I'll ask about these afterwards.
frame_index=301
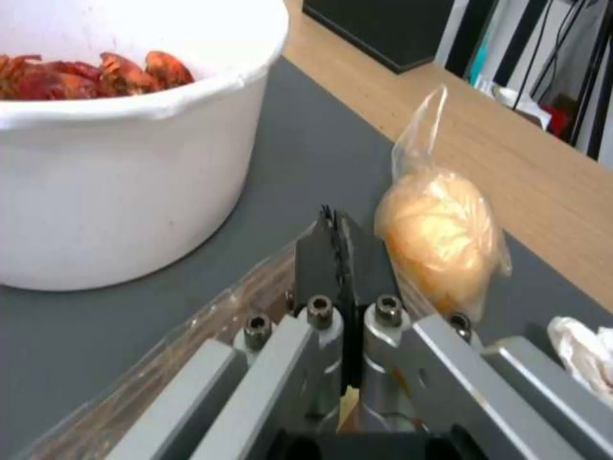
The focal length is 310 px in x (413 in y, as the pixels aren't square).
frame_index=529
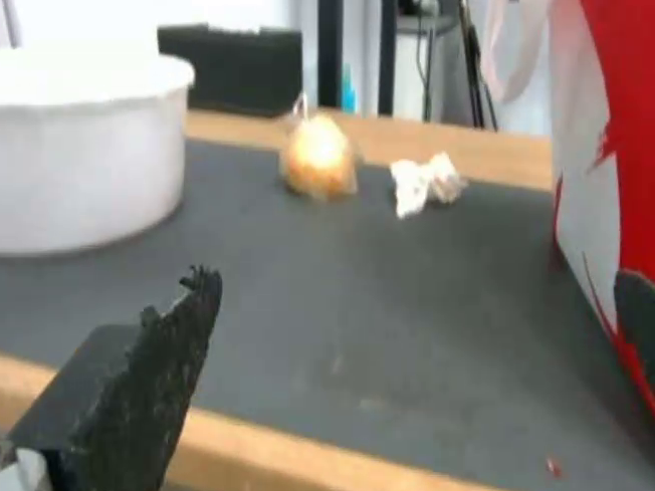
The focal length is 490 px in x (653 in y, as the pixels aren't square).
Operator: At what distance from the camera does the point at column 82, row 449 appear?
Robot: 79 mm
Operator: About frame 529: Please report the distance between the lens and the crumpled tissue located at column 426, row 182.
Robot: 503 mm
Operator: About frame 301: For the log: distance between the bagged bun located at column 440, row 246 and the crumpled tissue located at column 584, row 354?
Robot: 92 mm
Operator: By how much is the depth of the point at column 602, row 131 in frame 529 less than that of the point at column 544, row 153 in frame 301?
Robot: 138 mm
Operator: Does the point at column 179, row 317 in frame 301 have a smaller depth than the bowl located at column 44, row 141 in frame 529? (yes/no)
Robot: yes
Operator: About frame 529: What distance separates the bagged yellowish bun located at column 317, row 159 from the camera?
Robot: 502 mm
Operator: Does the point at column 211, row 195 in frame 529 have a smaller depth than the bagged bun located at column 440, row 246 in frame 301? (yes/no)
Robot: no
